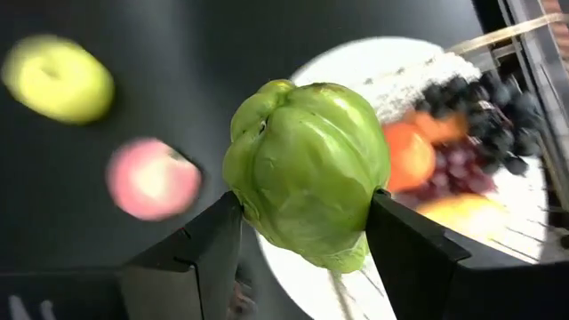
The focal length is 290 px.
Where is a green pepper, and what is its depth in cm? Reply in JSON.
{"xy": [307, 169], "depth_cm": 8.9}
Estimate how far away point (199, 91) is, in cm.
34.0
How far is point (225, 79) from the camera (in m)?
0.34
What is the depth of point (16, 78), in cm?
27.1
